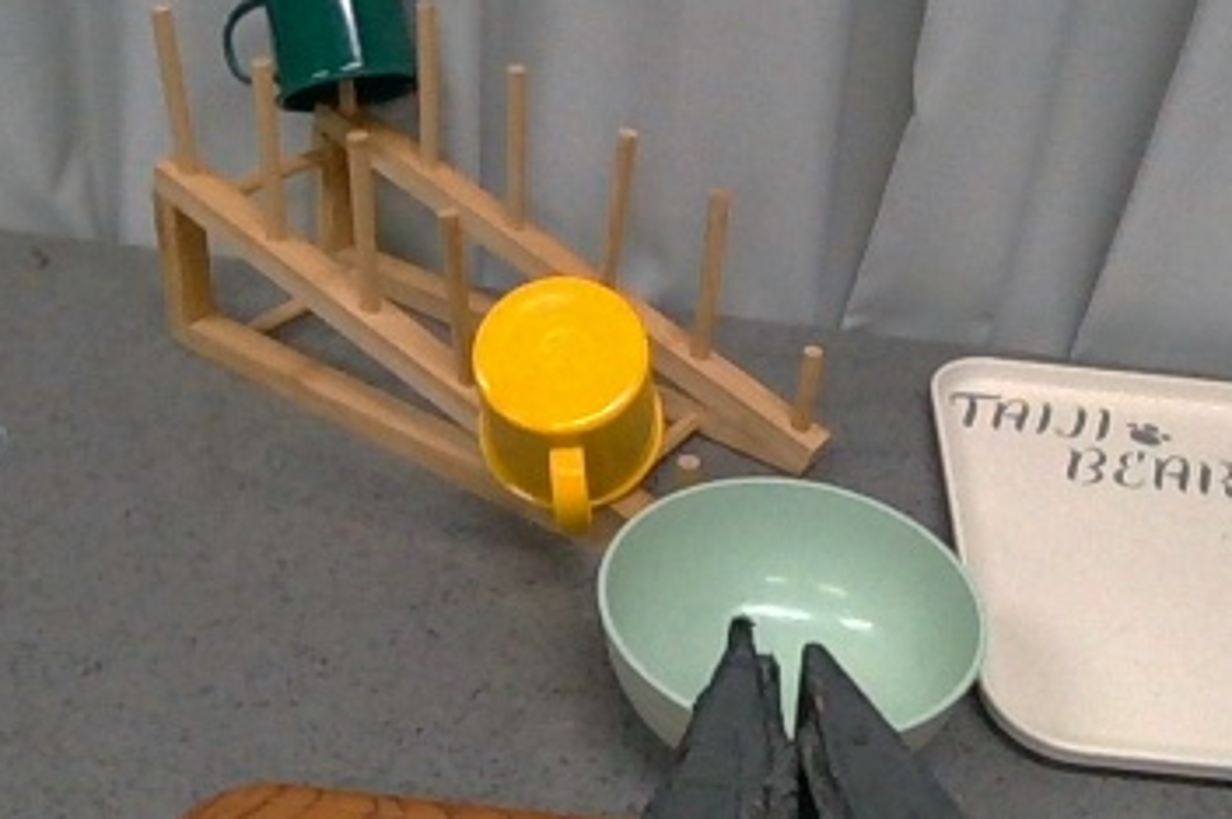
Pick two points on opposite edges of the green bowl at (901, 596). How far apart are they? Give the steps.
Real size ≈ 13.4 cm
Edges: (600, 610), (978, 610)
Size in the image = 978 - 600 = 378 px
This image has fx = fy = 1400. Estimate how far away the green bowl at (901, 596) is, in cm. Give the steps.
Depth = focal length · real size / size in the image = 1400 · 13.4 / 378 = 49.6 cm
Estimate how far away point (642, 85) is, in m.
0.70
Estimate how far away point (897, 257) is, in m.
0.74
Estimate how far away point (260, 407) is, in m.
0.67
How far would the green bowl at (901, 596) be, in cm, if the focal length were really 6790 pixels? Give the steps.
Depth = focal length · real size / size in the image = 6790 · 13.4 / 378 = 240.7 cm
